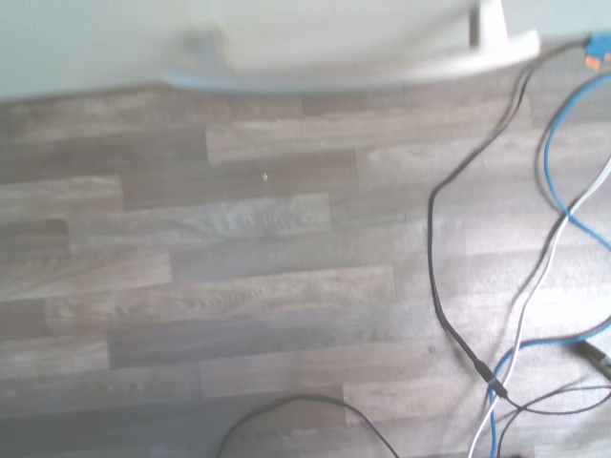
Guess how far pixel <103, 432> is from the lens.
99.9 cm
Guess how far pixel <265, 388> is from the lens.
99.0 cm
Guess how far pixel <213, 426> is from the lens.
99.4 cm
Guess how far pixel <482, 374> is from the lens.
90.6 cm
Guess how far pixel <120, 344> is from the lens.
99.2 cm
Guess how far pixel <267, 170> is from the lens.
97.9 cm
